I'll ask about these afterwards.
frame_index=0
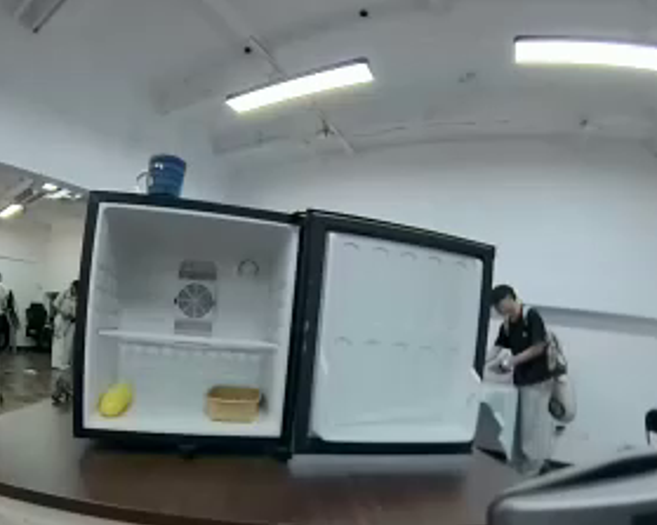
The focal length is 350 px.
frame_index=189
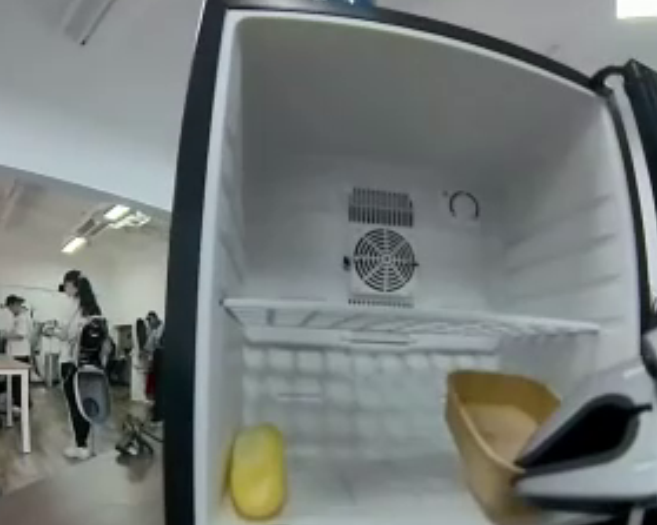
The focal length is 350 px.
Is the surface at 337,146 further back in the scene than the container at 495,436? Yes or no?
Yes
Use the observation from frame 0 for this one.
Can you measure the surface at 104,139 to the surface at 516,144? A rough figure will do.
4.0 metres
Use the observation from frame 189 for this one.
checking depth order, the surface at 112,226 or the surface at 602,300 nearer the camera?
The surface at 602,300
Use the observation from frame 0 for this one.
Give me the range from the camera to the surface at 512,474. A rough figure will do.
0.6 metres
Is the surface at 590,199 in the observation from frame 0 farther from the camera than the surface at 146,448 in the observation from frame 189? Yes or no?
Yes
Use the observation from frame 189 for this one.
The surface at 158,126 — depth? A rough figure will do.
3.1 metres
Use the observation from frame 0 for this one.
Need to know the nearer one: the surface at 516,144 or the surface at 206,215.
The surface at 206,215
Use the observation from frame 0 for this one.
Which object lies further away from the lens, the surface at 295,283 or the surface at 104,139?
The surface at 104,139
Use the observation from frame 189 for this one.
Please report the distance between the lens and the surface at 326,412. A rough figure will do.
0.4 metres
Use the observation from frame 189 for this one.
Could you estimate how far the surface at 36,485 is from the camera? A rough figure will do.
0.3 metres
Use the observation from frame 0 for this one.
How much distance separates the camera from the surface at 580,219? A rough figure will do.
3.1 metres
